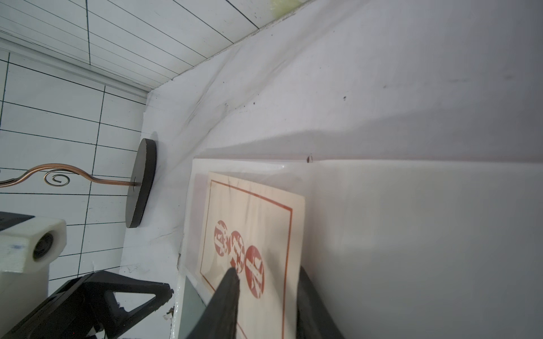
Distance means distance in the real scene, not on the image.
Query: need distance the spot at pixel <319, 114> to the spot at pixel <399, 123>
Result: About 44 millimetres
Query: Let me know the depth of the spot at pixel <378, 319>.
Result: About 84 millimetres
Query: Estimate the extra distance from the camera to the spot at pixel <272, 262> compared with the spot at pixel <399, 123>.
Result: About 28 millimetres
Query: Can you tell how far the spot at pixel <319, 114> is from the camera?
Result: About 120 millimetres
